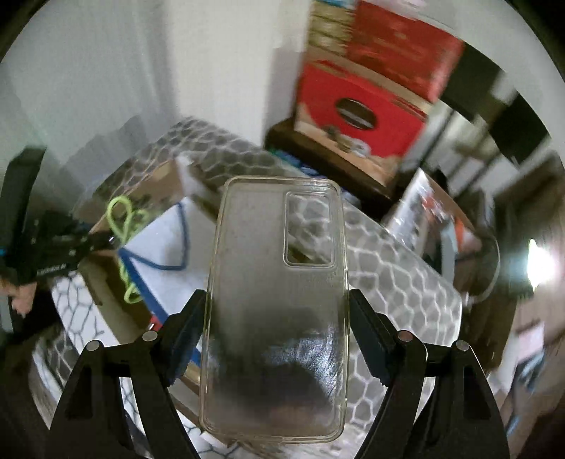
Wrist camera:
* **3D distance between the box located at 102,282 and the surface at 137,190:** 11.7 centimeters
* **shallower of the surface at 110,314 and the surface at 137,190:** The surface at 110,314
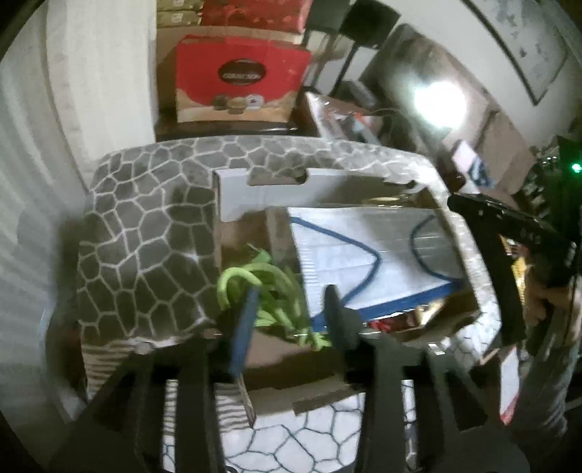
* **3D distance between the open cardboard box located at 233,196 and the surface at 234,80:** 44.2 centimeters
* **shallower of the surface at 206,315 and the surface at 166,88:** The surface at 206,315
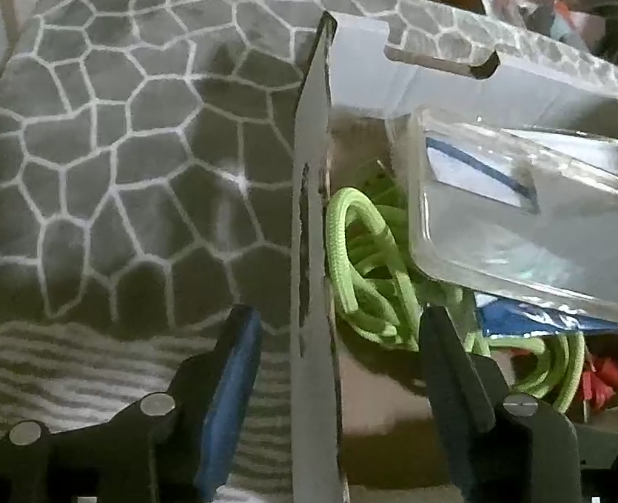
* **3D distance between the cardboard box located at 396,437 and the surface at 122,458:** 12.2 centimeters
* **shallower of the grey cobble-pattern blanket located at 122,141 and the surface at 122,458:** The surface at 122,458
